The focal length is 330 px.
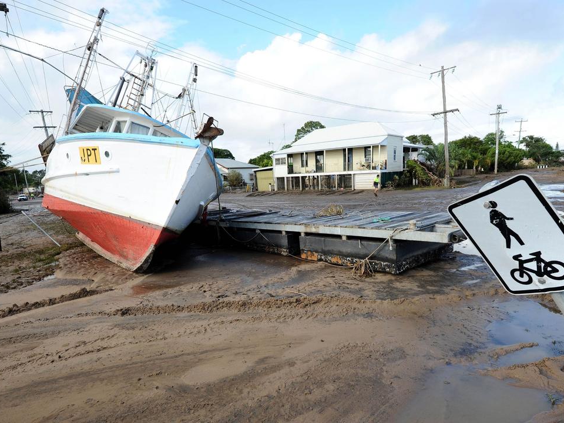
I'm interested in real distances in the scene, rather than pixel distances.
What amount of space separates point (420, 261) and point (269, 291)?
124 inches

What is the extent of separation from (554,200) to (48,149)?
19.2 m

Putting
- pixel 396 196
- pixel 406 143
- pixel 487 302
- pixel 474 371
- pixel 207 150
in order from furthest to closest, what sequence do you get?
pixel 406 143 → pixel 396 196 → pixel 207 150 → pixel 487 302 → pixel 474 371

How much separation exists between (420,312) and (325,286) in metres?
1.74

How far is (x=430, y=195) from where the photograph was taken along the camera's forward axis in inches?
785

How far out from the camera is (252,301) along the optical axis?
5.20 m

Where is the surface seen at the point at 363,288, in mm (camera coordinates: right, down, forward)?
(1392, 1302, 5596)

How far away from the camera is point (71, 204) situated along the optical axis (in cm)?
871

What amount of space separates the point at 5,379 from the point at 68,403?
994 mm

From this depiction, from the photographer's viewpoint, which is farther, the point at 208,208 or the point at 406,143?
the point at 406,143

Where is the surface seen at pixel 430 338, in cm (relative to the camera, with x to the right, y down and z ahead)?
(172, 146, 379)

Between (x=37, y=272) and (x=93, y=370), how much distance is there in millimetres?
6001

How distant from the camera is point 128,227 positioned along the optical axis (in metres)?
7.39

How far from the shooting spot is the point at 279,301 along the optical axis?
5126mm

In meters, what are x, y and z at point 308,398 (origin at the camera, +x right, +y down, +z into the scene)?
(0.23, 1.61, 2.85)

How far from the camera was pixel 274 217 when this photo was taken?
9.55 meters

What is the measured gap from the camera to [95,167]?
24.7ft

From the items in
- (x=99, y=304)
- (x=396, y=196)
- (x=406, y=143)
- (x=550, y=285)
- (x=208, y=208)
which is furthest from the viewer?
(x=406, y=143)

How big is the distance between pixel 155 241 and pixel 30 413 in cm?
432

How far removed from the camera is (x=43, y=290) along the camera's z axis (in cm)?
670

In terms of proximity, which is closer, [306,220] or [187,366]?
[187,366]

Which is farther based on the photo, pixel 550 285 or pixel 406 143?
pixel 406 143

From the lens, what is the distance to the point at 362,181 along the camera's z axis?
2835cm
